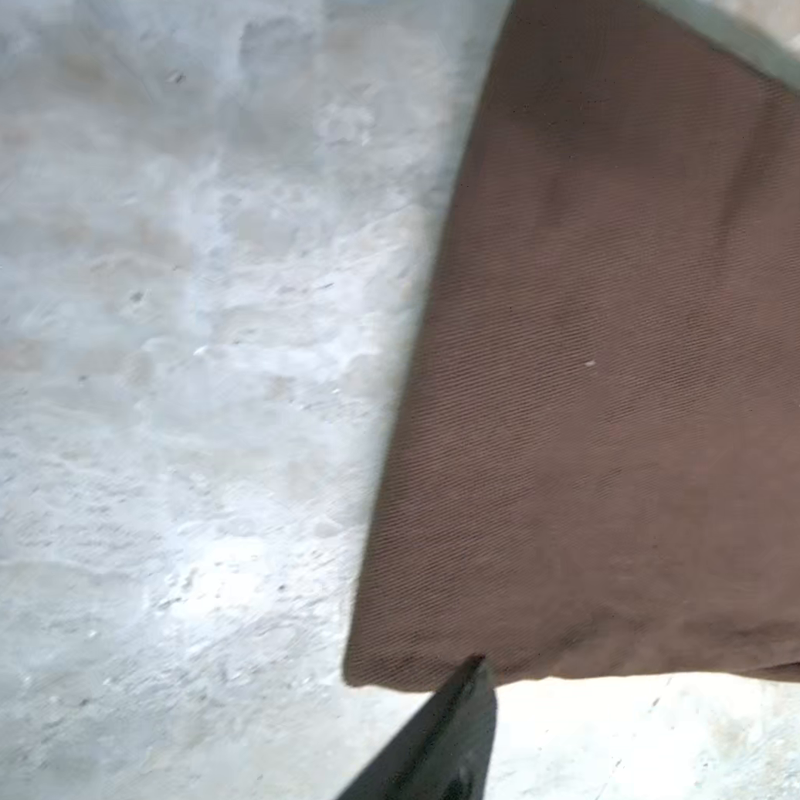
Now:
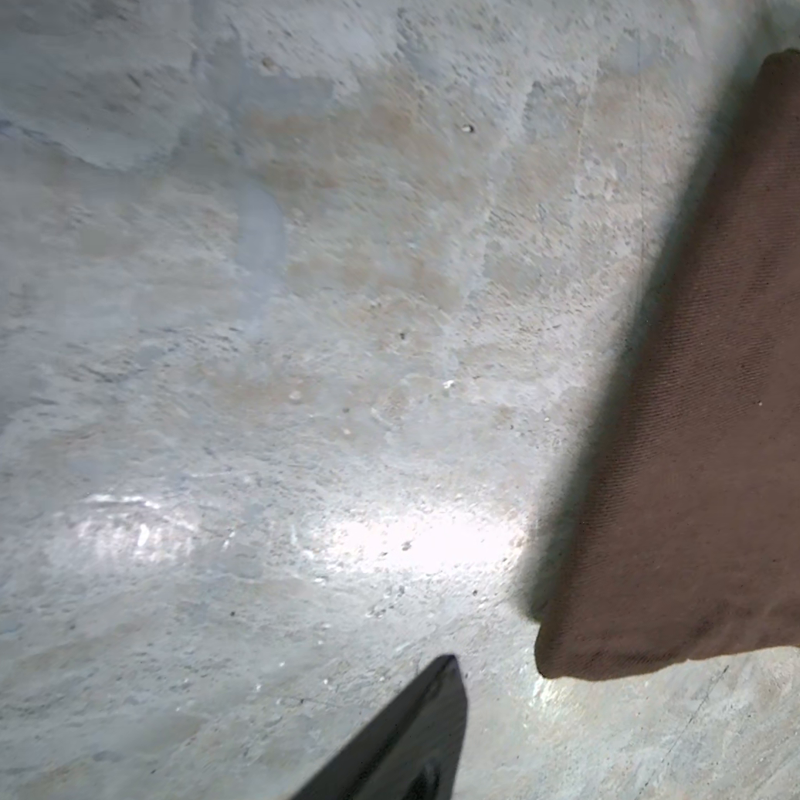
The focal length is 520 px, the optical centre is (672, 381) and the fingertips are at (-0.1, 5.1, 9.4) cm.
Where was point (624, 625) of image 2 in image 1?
[440, 626]
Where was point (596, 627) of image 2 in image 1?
[401, 626]
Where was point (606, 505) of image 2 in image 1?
[392, 480]
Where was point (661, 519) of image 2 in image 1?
[476, 501]
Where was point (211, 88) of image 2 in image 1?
out of view
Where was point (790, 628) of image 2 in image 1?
[715, 649]
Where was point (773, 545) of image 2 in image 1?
[671, 545]
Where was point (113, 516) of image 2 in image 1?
out of view
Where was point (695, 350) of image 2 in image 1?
[474, 297]
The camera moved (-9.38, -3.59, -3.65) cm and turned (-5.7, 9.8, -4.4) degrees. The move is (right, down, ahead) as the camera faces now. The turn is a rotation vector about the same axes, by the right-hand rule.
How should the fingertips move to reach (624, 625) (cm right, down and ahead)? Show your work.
In image 1: (440, 626)
Lens distortion: small
Corrected for the turn = (440, 626) rotated by (5.7, -9.8, 4.4) degrees = (318, 563)
Disparity in x = 318 - 624 = -306 px
Pixels from centre = 318 - 672 = -354 px
Depth = (focal length * move right - pixels from centre * move ahead) / disparity = (520 * (-9.38) - (-354) * (-3.65)) / (-306) = (-4877.6 - 1292.1) / (-306) = -6169.7 / (-306) = 20.2 cm
Right of the camera ≈ -1.9 cm
Down from the camera ≈ 8.8 cm
Offset = (right, down, depth) - fingertips = (-1.9, 8.8, 20.2) - (-0.1, 5.1, 9.4) = (-1.8, 3.7, 10.8) cm
If I closed now, would that point be between the fingertips? no
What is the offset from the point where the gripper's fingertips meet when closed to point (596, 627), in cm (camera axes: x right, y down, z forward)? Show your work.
In image 1: (401, 626)
Lens distortion: small
Corrected for the turn = (401, 626) rotated by (5.7, -9.8, 4.4) degrees = (272, 563)
Disparity in x = 272 - 596 = -324 px
Pixels from centre = 272 - 672 = -400 px
Depth = (focal length * move right - pixels from centre * move ahead) / disparity = (520 * (-9.38) - (-400) * (-3.65)) / (-324) = (-4877.6 - 1460) / (-324) = -6337.6 / (-324) = 19.6 cm
Right of the camera ≈ -2.9 cm
Down from the camera ≈ 8.7 cm
Offset = (right, down, depth) - fingertips = (-2.9, 8.7, 19.6) - (-0.1, 5.1, 9.4) = (-2.8, 3.6, 10.2) cm
If I closed now, would that point be between the fingertips? no
